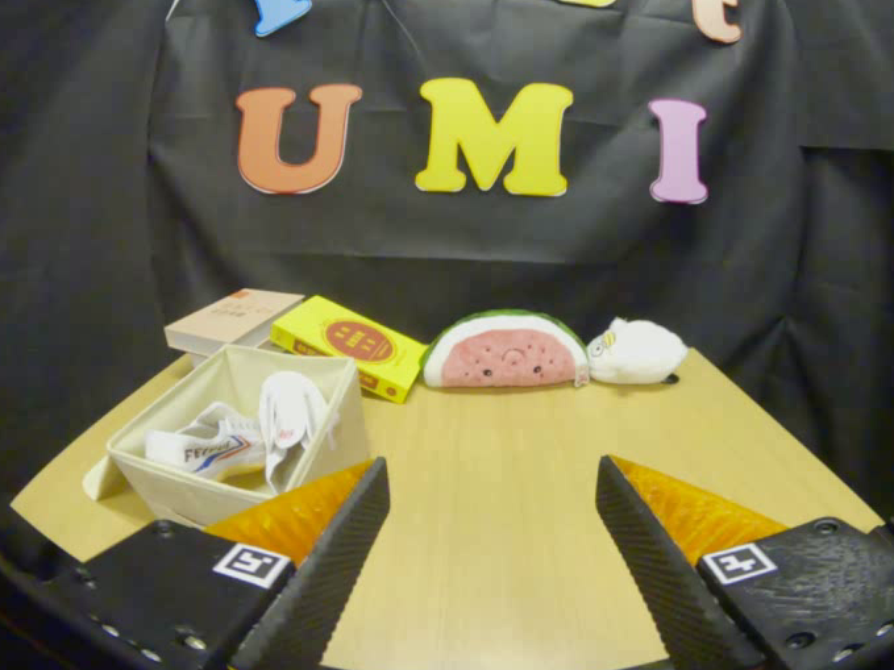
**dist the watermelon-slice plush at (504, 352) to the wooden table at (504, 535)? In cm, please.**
38

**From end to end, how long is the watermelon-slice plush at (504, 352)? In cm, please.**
27

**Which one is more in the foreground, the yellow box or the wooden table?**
wooden table

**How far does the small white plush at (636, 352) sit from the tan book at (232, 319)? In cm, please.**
75

